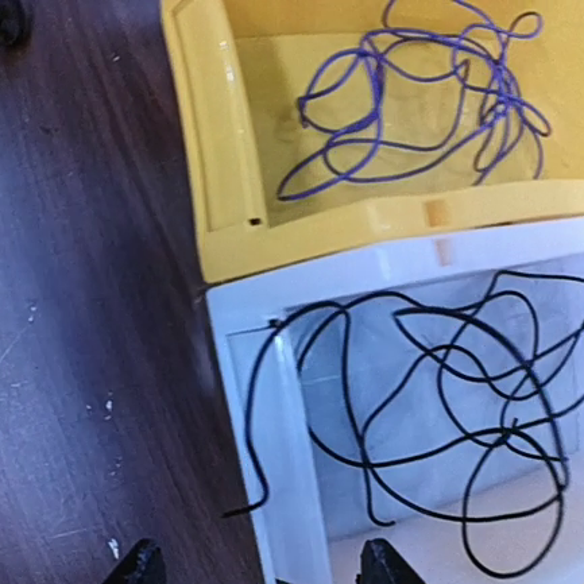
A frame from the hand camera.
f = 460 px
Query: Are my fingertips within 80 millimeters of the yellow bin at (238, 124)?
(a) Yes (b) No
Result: b
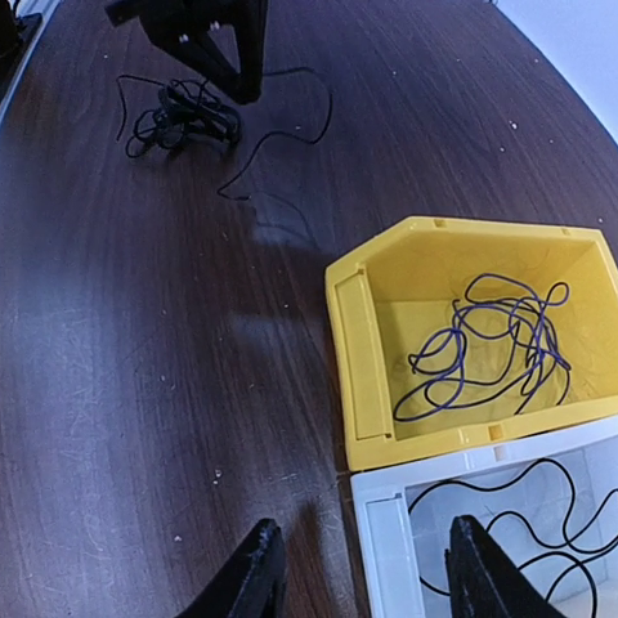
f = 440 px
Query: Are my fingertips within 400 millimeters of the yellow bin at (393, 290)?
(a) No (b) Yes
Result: b
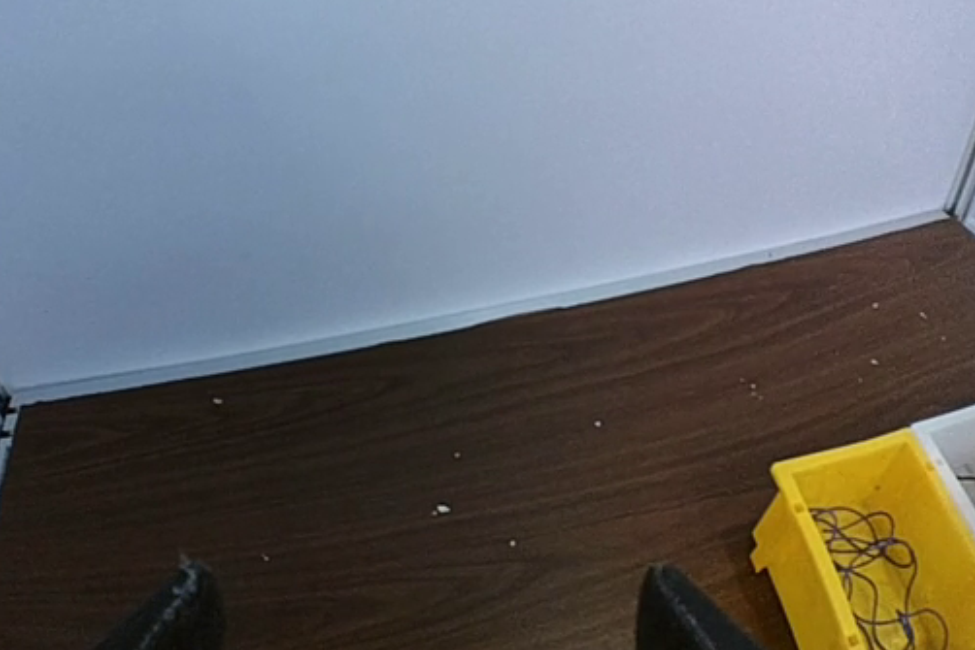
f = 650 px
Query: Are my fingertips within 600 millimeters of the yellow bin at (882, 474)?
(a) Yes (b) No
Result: a
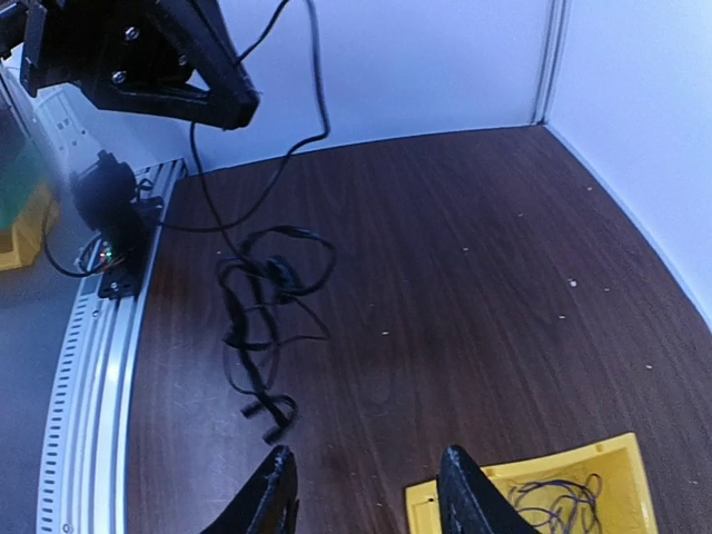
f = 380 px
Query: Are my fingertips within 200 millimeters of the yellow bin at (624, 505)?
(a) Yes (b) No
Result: b
